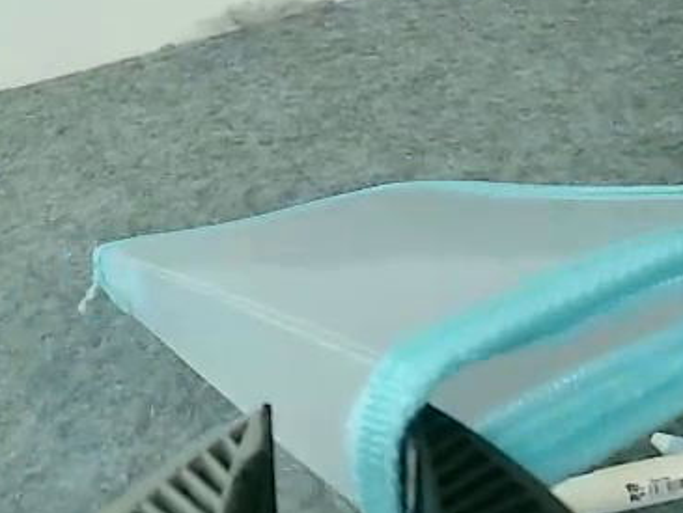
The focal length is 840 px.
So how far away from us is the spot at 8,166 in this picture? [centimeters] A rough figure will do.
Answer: 40
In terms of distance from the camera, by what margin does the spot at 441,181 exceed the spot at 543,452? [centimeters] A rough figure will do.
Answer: 21
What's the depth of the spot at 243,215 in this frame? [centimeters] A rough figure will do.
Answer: 35
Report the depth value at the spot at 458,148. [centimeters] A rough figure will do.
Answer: 36
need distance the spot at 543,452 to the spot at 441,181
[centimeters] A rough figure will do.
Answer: 22
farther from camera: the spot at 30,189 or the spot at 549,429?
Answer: spot at 30,189
